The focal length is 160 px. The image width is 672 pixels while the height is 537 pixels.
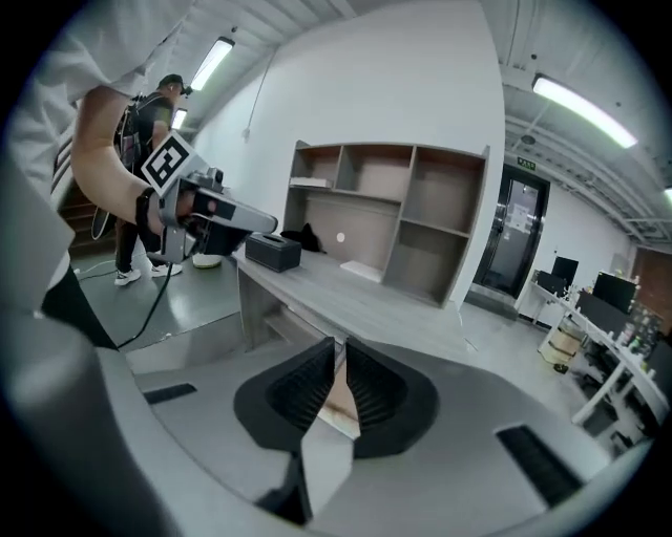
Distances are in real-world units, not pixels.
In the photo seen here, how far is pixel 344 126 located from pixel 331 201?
0.44 m

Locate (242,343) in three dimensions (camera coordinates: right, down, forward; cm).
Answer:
(-65.9, 54.9, 91.1)

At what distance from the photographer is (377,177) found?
0.69m

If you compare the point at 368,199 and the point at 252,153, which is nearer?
the point at 368,199

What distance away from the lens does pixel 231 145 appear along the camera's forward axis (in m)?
1.38

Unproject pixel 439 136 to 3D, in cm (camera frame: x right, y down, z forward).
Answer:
(42.6, -53.6, 49.9)

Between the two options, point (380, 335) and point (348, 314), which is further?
point (348, 314)

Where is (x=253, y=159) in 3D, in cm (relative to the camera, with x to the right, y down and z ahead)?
(-77.1, -93.0, 118.1)

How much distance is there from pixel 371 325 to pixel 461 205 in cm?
58.5

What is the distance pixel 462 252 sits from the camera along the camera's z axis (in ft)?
1.58

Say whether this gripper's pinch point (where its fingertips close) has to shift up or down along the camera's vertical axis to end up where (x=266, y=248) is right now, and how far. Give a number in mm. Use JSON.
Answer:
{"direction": "up", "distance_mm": 107}

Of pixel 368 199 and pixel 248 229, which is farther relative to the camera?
pixel 368 199

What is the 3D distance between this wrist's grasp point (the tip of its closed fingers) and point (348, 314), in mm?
316

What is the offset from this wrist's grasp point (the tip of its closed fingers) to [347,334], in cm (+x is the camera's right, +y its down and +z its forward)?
(2.7, 12.7, 27.3)

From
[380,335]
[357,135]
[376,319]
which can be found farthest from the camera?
[357,135]

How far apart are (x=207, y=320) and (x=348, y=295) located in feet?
2.76

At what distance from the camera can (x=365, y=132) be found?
0.66 metres

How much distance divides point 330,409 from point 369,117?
46.46 inches

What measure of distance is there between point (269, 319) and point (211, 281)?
0.65 m

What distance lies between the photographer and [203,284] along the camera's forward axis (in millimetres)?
1016

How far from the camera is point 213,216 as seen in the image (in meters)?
0.15

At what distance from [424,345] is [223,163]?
2.53 meters

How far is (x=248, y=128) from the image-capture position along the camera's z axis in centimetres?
117.5

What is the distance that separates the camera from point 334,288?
0.53 m

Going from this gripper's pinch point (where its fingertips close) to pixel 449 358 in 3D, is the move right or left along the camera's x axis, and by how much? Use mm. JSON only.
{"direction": "right", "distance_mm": 266}

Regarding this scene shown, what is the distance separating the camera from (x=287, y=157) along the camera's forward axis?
964 mm

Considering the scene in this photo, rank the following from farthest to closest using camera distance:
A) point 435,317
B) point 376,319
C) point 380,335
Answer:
point 435,317, point 376,319, point 380,335
